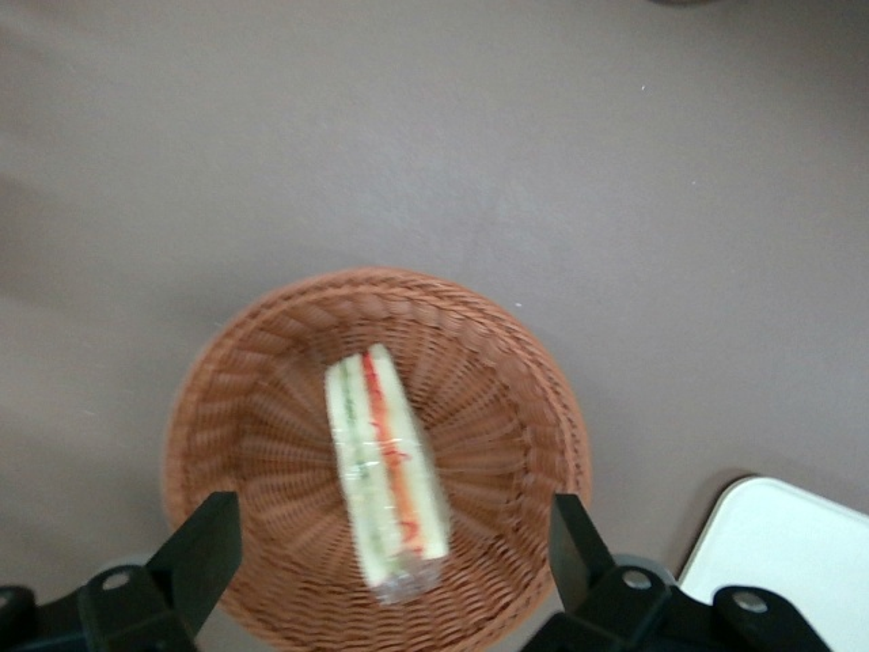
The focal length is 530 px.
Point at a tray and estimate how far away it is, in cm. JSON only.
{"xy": [788, 545], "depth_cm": 42.5}
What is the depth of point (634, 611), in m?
0.09
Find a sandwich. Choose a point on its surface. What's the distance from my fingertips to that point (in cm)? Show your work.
Where the fingertips would meet: pixel (399, 501), depth ≈ 16.3 cm
Sandwich: pixel (383, 469), depth ≈ 31.5 cm
Forward = object depth - fingertip depth = 31.5 - 16.3 = 15.2 cm
Right of the fingertips ≈ -2.1 cm
Down from the fingertips ≈ 2.9 cm
Straight-line distance = sqrt(forward^2 + right^2 + down^2) = sqrt(15.2^2 + (-2.1)^2 + 2.9^2) = 15.6 cm
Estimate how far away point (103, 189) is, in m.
0.38
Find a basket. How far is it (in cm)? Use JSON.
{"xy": [503, 408], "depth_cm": 39.7}
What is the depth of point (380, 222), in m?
0.39
